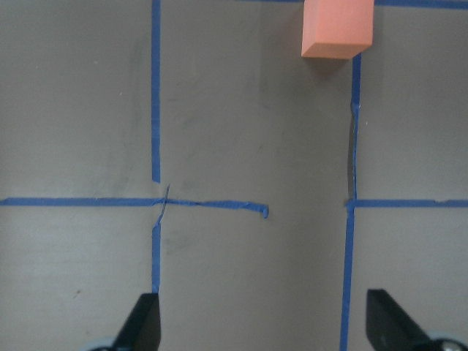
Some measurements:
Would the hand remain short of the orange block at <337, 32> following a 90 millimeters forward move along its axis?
Yes.

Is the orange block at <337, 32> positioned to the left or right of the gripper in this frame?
Right.

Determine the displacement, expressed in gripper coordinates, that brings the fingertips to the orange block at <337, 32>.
Right by 89 millimeters, up by 183 millimeters, forward by 202 millimeters.

